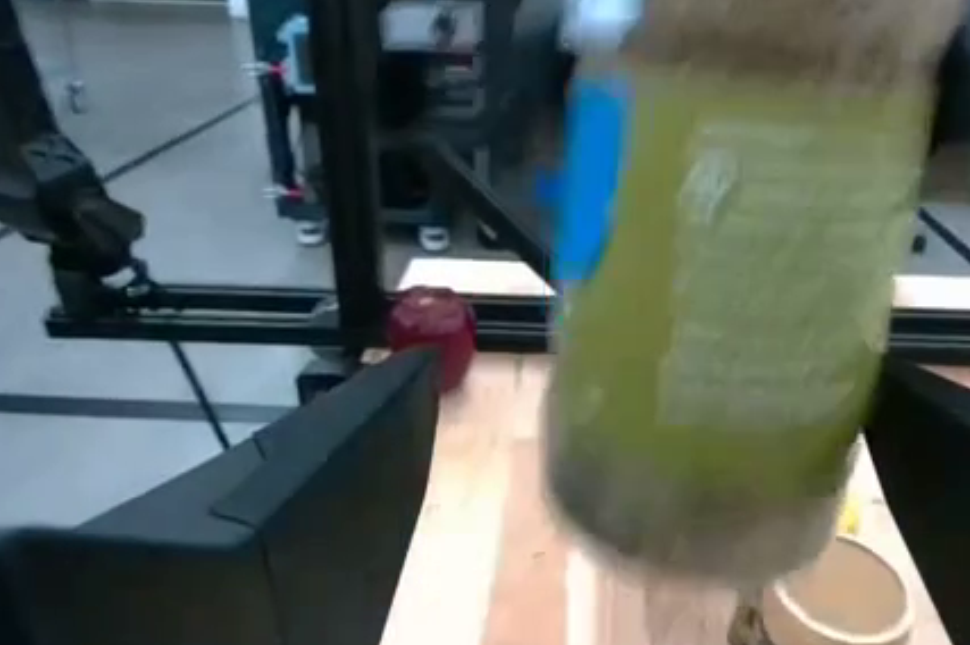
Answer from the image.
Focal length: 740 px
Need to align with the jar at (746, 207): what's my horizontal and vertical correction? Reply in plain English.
Roughly 1 centimeter to the right and 3 centimeters up.
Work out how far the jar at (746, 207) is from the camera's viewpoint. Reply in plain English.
Estimated at 8 centimeters.
